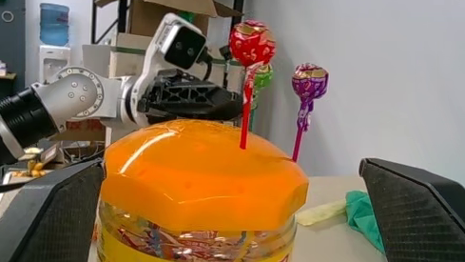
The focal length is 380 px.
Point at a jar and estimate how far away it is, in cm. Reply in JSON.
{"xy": [198, 229], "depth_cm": 22.1}
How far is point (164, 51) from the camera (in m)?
0.40
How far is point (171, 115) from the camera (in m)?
0.39
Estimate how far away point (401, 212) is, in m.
0.08
